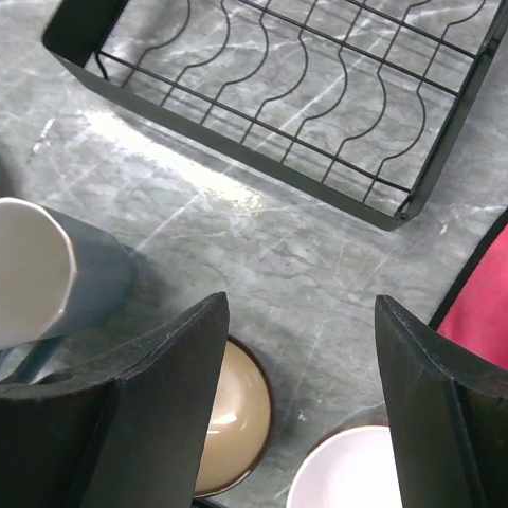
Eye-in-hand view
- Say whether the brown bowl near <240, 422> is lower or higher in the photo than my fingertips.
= Lower.
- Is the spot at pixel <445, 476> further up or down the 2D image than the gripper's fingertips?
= Down.
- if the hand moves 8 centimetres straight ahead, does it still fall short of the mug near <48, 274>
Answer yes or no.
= No.
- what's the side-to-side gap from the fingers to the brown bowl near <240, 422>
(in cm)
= 5.0 left
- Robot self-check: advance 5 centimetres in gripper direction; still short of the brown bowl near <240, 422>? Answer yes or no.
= No.
